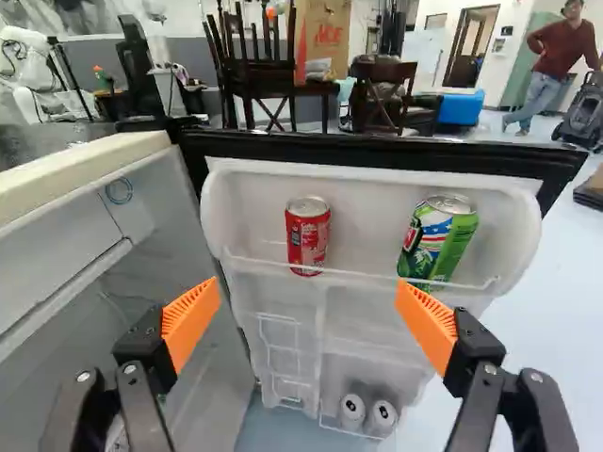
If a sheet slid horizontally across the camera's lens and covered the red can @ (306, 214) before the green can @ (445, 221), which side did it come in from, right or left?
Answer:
Left.
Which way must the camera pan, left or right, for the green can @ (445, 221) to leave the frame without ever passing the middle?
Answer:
Left.
